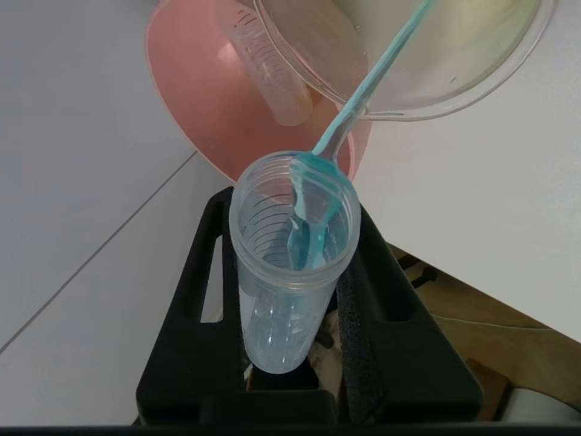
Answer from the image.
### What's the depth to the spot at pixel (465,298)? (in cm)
about 196.1 centimeters

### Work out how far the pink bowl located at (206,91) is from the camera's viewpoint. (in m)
about 0.278 meters

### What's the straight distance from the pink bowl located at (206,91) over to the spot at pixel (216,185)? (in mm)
about 243 millimeters

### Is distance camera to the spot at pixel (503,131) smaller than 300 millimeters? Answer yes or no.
yes

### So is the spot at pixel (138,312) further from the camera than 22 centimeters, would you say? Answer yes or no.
yes

